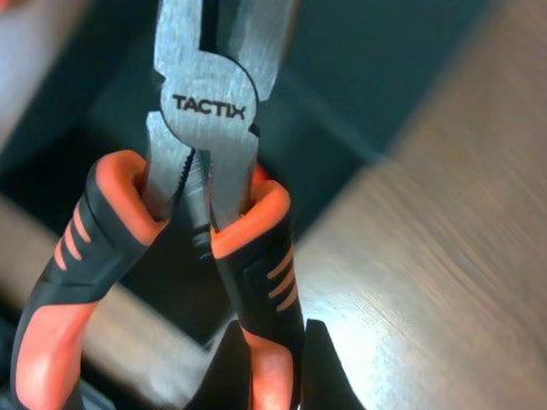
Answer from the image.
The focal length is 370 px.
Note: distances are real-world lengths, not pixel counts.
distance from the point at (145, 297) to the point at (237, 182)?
Roughly 222 mm.
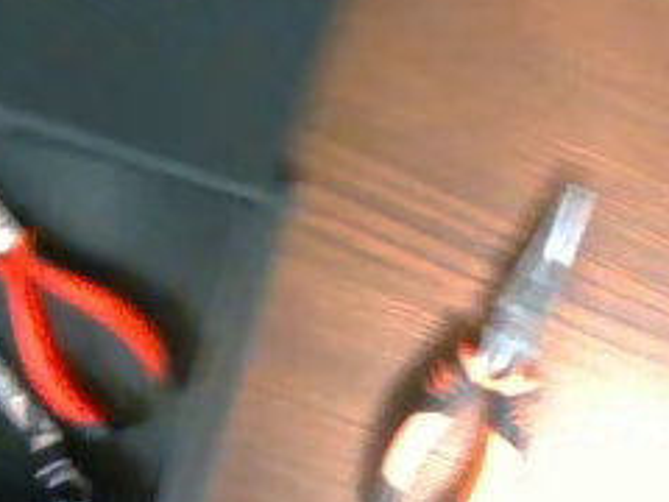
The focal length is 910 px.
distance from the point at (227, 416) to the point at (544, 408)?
Roughly 131 mm.
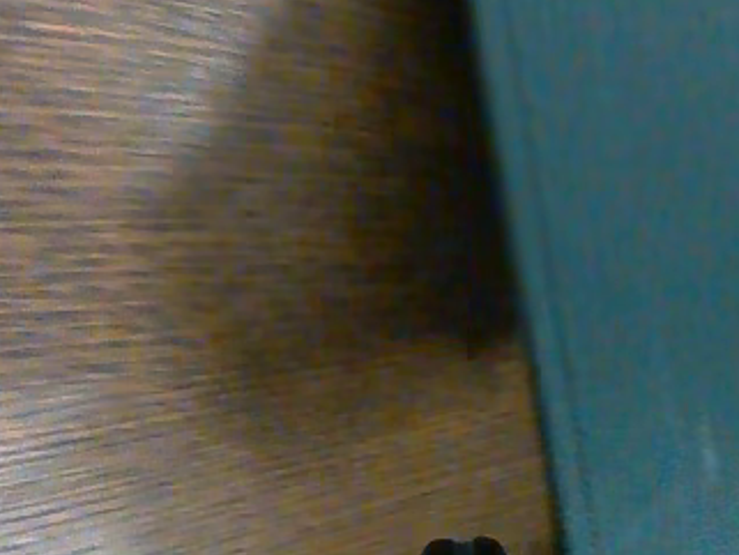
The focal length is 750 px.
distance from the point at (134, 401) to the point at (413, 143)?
Roughly 51 mm.
